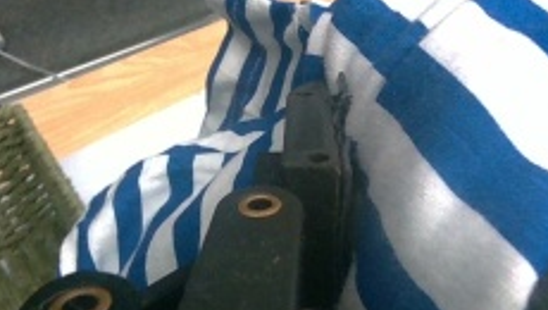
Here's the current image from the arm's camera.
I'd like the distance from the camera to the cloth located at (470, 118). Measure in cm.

Its depth is about 6.7 cm.

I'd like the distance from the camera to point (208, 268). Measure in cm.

Its depth is about 6.5 cm.

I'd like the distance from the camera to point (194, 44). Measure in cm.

Its depth is about 53.8 cm.

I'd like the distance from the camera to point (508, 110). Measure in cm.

Its depth is about 6.5 cm.

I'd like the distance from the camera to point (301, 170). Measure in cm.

Its depth is about 8.1 cm.

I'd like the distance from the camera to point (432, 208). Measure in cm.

Its depth is about 6.9 cm.

